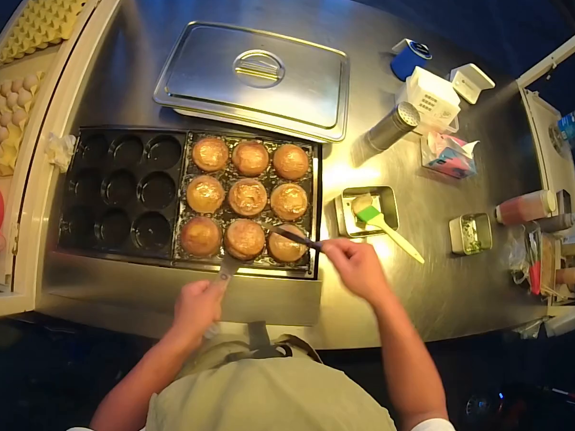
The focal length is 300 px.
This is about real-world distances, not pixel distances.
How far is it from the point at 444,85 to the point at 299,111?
0.425 metres

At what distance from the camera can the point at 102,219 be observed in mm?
534

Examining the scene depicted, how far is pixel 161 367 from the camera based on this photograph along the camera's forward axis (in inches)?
14.23

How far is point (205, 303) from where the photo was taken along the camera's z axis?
431 mm

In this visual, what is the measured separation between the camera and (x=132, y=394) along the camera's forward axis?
0.325m

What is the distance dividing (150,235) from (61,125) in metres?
0.379

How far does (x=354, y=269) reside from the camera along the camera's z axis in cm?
44.0

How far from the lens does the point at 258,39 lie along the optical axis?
2.087 ft

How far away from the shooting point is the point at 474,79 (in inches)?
30.06

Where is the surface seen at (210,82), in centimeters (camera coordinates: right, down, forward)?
(-16.5, -30.1, 59.6)

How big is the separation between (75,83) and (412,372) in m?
0.961

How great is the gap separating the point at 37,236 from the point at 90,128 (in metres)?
0.285

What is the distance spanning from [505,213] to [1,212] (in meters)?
1.325

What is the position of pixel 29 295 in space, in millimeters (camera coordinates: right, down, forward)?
(-565, 179, 448)

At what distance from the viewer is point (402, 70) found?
732 mm

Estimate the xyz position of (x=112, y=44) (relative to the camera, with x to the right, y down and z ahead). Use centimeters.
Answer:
(-52.8, -55.3, 69.2)

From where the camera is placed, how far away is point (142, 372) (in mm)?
352
